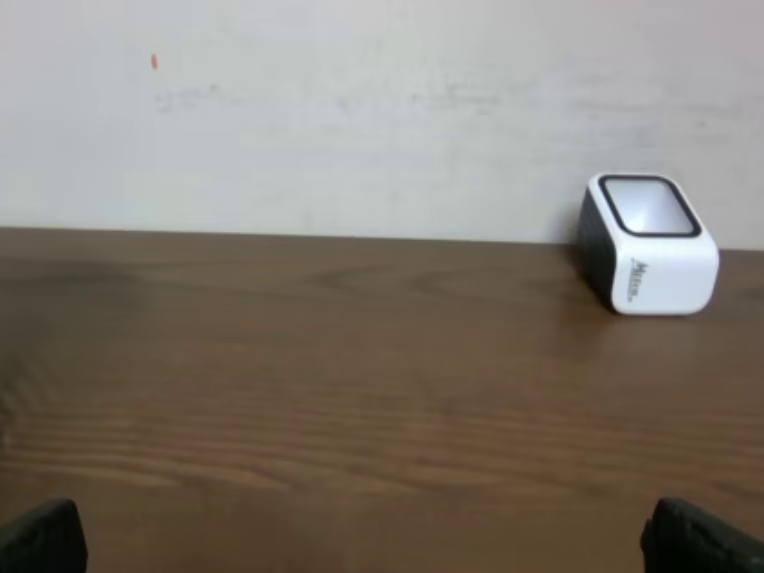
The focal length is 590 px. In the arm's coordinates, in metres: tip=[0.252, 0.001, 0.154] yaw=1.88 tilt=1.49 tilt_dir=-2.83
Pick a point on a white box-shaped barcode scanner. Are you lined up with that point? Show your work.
White box-shaped barcode scanner: at (647, 244)
Spot straight below the gripper: below the picture
Offset right in the picture ≈ 0.232 m
Offset up in the picture ≈ 0.368 m
Picture right, in the arm's axes = (cos(yaw), sin(yaw)) = (cos(1.88), sin(1.88)) = (-0.304, 0.953)
Picture up, in the arm's axes = (-sin(yaw), cos(yaw)) = (-0.953, -0.304)
Move = offset right * picture right + offset up * picture up = 0.232 * (-0.304, 0.953) + 0.368 * (-0.953, -0.304) = (-0.421, 0.109) m
New position = tip + move = (0.252, 0.001) + (-0.421, 0.109) = (-0.169, 0.110) m
Distance to move = sqrt((-0.421)^2 + 0.109^2) = 0.435 m
Lined up (within 0.02 m)? 0.435 >= 0.02, so no
